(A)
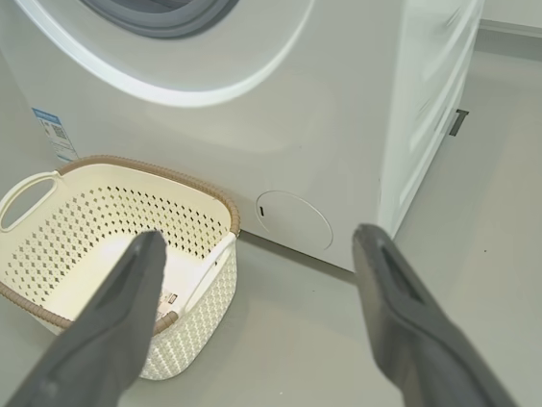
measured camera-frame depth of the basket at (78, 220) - 67 cm
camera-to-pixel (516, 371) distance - 54 cm
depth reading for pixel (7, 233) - 57 cm
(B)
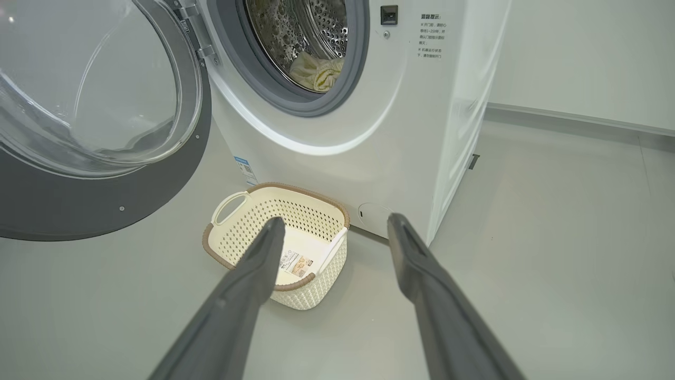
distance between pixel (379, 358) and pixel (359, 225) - 27 cm
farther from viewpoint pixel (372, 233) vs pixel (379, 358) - pixel (372, 233)
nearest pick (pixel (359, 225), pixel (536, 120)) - pixel (359, 225)
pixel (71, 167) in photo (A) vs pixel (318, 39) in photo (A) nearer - pixel (318, 39) in photo (A)
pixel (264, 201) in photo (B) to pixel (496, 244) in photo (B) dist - 55 cm
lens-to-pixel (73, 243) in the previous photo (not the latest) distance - 67 cm
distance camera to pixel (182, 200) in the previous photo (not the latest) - 62 cm
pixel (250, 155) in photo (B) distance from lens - 71 cm
